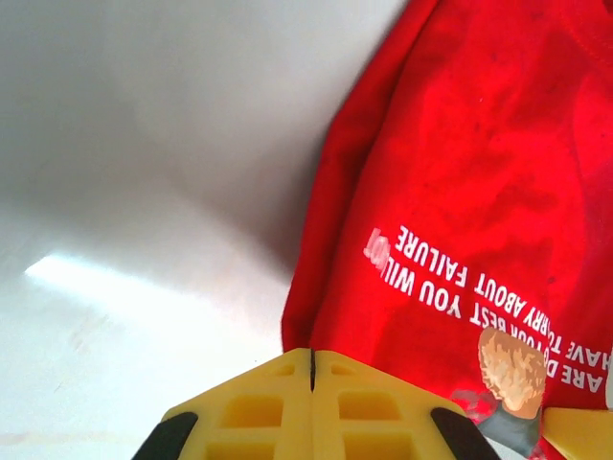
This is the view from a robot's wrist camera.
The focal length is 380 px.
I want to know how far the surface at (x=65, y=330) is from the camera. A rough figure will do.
11 cm from the camera.
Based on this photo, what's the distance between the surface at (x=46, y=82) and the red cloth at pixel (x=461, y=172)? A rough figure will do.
That's roughly 14 cm.
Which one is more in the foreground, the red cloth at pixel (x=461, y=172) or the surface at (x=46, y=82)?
Pretty sure it's the surface at (x=46, y=82).
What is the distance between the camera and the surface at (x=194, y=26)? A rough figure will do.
Looks like 9 cm.
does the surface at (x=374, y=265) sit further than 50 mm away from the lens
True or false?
true
